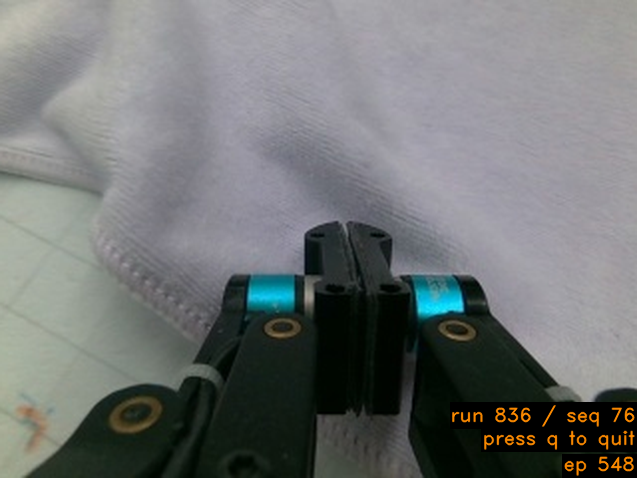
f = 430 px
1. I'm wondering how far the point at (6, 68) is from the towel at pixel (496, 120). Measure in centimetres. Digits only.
16.0
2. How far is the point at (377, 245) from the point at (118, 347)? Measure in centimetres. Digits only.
6.9
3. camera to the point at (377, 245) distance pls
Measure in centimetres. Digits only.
9.4
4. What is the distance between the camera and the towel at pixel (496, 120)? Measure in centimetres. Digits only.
14.7
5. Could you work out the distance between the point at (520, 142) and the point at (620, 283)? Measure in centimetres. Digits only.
5.4
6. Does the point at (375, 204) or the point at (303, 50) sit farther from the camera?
point at (303, 50)
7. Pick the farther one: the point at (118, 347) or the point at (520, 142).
point at (520, 142)
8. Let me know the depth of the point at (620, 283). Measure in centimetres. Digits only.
11.0
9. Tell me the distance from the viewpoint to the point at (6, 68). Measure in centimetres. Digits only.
13.3
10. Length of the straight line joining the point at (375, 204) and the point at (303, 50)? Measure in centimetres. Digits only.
6.7
